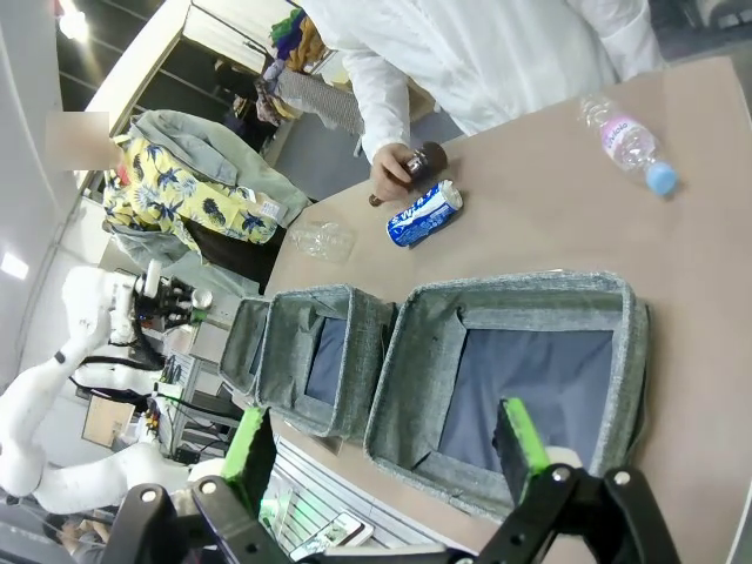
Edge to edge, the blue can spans 5.3 centimetres.
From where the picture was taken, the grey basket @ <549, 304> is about 42.4 centimetres away.
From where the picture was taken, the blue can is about 66.3 centimetres away.
